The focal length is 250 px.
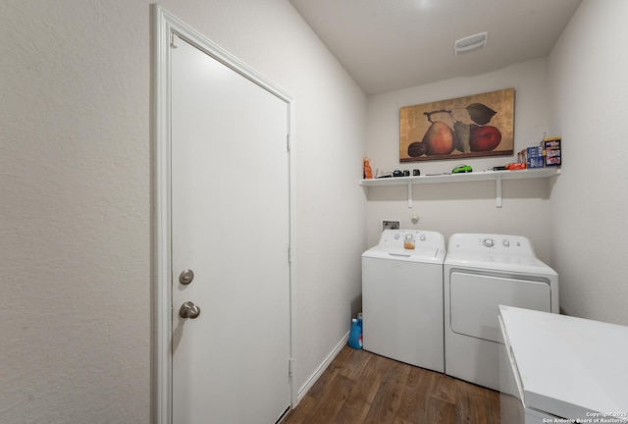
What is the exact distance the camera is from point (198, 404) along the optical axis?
1.04 m

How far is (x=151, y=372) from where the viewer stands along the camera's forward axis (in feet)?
2.89

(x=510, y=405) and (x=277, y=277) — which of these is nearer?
(x=510, y=405)

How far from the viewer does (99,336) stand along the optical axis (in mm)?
753

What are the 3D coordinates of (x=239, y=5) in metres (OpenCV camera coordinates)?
(-0.37, -1.04, 1.24)

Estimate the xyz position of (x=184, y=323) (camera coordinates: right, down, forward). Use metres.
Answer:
(-0.52, 0.45, 0.99)

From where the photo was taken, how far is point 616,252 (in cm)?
124

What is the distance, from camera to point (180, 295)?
970 millimetres

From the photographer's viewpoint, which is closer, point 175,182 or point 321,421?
point 175,182

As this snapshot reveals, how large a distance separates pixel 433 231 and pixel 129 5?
8.93 ft

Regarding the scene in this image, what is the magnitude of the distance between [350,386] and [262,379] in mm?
816

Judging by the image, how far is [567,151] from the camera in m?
1.78

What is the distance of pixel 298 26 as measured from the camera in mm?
1691

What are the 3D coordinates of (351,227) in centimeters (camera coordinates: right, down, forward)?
(39, 16, 253)

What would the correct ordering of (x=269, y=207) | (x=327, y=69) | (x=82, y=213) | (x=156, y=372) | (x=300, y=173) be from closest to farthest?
1. (x=82, y=213)
2. (x=156, y=372)
3. (x=269, y=207)
4. (x=300, y=173)
5. (x=327, y=69)

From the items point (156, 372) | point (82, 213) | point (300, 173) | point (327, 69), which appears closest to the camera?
point (82, 213)

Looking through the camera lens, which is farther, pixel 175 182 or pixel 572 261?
pixel 572 261

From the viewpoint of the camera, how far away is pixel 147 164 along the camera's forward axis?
869 mm

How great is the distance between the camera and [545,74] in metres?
2.21

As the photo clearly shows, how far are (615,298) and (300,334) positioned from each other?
5.74 ft

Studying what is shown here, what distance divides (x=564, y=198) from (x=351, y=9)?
207 centimetres

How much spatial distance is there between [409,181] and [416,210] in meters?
0.33

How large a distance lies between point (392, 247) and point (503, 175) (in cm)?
118
